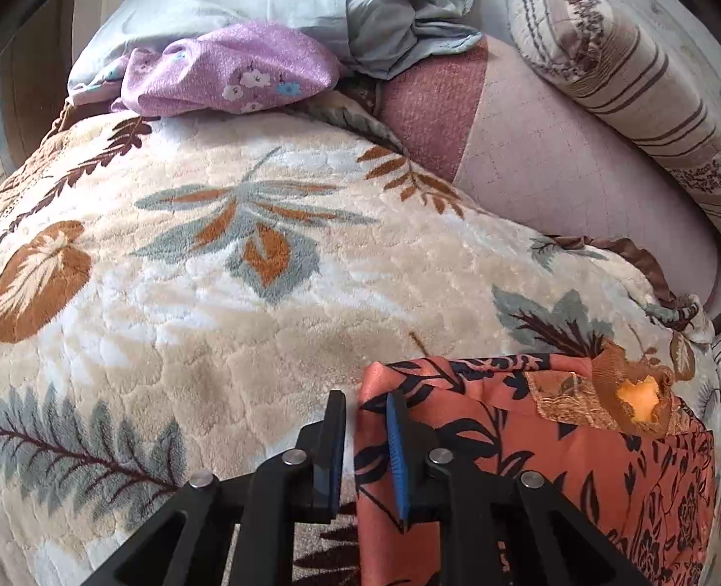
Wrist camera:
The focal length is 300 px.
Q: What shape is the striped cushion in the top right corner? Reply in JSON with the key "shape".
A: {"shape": "cylindrical"}
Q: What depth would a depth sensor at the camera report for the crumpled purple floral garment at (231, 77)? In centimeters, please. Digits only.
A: 18.9
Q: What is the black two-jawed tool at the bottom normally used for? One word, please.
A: Gripping
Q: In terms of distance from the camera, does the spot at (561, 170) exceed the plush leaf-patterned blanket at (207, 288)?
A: yes
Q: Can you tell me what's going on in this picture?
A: A black two-jawed gripper is reaching toward a folded orange-red cloth with a dark floral pattern on a leaf-patterned blanket, with cushions and other fabrics behind it.
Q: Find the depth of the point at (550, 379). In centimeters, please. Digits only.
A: 15.6
